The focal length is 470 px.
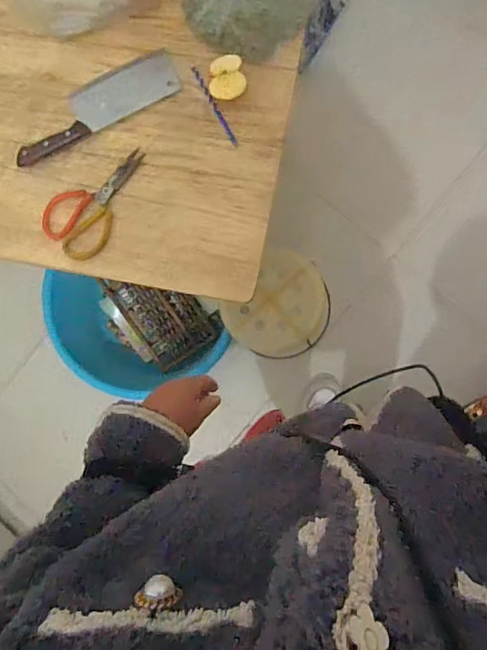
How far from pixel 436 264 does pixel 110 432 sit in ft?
3.27

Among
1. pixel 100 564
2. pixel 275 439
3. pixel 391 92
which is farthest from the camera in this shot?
pixel 391 92

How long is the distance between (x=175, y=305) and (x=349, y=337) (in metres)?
0.46

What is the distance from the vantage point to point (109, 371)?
1271 millimetres

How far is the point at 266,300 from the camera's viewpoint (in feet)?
3.18

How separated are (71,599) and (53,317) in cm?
103.5

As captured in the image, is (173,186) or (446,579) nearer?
(446,579)

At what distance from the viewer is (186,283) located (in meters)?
0.73

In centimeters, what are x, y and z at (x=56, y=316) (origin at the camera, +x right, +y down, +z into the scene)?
(-45.7, -2.1, 118.1)

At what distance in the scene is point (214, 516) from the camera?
25.8 centimetres

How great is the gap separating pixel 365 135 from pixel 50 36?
784 millimetres

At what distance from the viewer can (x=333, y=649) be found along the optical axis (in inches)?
5.42

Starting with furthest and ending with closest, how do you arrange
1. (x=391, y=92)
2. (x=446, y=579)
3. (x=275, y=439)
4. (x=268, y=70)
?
(x=391, y=92) → (x=268, y=70) → (x=275, y=439) → (x=446, y=579)

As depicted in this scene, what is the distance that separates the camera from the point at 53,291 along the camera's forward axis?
116.1 cm

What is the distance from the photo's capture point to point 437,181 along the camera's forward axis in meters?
1.16

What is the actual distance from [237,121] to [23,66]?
38.7 cm

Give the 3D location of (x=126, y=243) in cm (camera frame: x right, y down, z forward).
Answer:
(-18.4, -13.0, 75.8)

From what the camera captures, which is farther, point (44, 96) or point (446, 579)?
point (44, 96)

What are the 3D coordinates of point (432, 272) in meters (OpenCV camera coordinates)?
(0.489, -0.136, 1.186)

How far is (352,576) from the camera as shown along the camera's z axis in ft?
0.52

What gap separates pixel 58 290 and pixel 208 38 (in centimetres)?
68.4

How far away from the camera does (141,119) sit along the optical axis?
0.77 metres

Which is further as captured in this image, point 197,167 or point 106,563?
point 197,167
